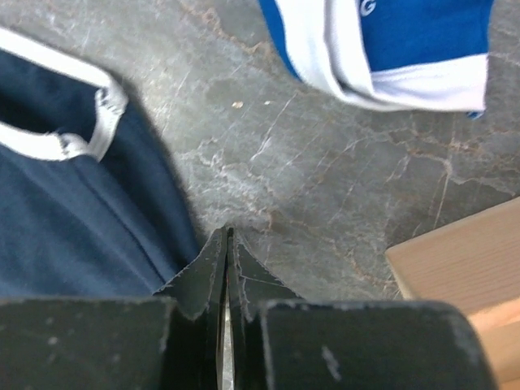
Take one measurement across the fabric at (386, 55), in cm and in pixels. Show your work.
Real span ≈ 6.9 cm
Opposite edges: (280, 55), (487, 55)
Span in the image = 487 - 280 = 207 px
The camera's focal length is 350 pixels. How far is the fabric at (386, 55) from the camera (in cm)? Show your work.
Distance = focal length × real span / span in the image = 350 × 6.9 / 207 = 11.7 cm
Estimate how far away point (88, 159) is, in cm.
14.5
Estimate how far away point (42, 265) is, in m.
0.160
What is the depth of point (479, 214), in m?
0.136
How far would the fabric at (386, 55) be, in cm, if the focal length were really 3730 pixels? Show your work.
Distance = focal length × real span / span in the image = 3730 × 6.9 / 207 = 124.3 cm
